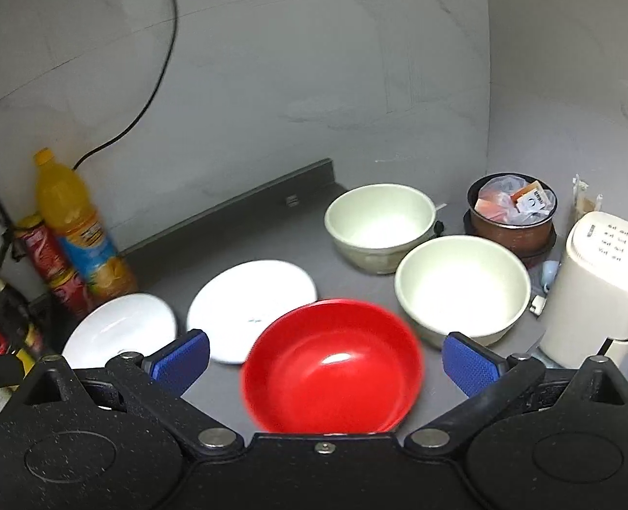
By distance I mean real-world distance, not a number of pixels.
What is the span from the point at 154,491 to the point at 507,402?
0.069 metres

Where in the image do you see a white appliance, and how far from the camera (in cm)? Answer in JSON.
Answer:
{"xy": [607, 285], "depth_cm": 40.5}

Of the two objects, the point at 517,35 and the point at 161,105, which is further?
the point at 517,35

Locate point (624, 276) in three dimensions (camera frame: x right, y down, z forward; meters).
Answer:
(0.464, 0.036, 0.390)

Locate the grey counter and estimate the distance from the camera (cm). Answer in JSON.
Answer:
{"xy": [257, 227], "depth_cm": 63.8}

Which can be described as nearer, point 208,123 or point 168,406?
point 168,406

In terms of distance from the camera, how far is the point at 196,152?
562 mm

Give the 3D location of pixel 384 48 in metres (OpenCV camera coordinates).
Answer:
(0.138, -0.415, 0.630)

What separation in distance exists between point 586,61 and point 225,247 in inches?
34.60

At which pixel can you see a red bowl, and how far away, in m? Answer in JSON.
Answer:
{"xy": [332, 365], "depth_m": 0.368}

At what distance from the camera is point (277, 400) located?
0.332 m

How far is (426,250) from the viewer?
0.411 metres

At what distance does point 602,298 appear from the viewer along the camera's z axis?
0.419 meters

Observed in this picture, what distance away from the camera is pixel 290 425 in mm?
316

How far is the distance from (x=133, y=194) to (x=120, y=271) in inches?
5.11

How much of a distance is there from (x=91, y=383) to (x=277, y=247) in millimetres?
509

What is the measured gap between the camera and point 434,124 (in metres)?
0.804

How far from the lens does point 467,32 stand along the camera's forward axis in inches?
27.86

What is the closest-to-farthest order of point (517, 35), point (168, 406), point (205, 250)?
point (168, 406)
point (205, 250)
point (517, 35)

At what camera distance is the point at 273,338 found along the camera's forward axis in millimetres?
355
